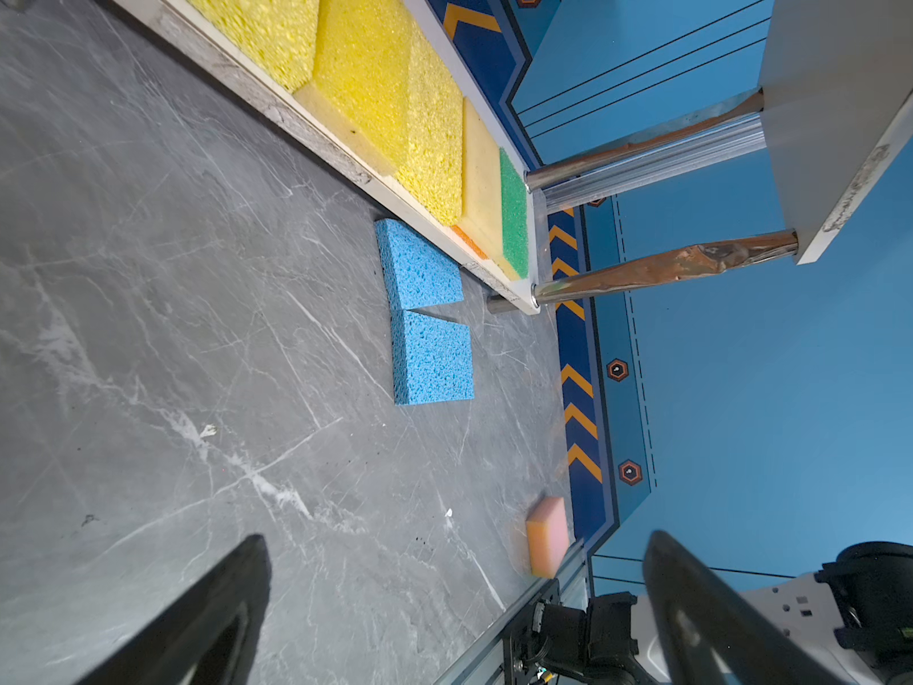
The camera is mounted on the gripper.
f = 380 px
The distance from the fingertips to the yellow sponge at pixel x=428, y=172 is 23.7 centimetres.
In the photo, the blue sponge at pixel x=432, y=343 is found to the left of the gripper.
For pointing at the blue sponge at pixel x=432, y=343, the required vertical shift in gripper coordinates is down.
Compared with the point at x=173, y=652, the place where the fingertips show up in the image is higher.
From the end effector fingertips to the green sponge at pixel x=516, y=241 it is 34.7 centimetres.
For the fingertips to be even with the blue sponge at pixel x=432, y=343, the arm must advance 26.3 centimetres.
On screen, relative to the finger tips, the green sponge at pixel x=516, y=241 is higher.
